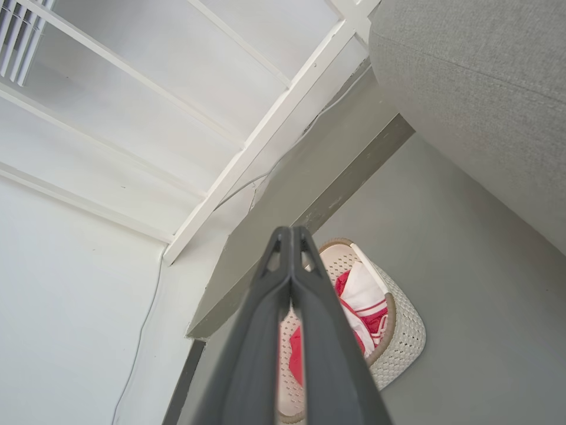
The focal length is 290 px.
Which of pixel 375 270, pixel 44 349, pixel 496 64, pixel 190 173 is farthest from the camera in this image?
pixel 190 173

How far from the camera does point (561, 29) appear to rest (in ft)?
0.553

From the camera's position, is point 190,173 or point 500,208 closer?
point 500,208

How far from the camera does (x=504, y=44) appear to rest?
20.4 cm

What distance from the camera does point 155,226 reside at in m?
0.937

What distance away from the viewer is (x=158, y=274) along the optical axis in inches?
36.79

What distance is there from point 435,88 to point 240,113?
768mm

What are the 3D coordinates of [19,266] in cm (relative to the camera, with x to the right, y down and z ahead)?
(-69.0, 14.2, 72.9)

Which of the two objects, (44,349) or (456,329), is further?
(44,349)

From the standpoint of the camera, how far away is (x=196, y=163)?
102.5 centimetres

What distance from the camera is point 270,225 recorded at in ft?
2.891

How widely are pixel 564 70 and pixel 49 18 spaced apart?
77.4 cm

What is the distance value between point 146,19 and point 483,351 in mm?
1040

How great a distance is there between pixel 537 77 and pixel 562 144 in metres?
0.047

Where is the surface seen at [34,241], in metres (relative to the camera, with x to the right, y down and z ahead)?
(-0.668, 0.077, 0.752)

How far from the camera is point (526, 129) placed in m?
0.198

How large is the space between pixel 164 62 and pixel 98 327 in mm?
804

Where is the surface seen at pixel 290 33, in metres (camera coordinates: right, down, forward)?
(0.024, -0.526, 0.838)

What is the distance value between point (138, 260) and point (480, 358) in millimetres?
889

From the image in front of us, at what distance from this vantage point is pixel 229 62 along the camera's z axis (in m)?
0.869

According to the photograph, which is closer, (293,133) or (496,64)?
(496,64)

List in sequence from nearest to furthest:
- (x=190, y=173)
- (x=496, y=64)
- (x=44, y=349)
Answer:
(x=496, y=64) → (x=44, y=349) → (x=190, y=173)

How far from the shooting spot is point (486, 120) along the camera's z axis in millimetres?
233
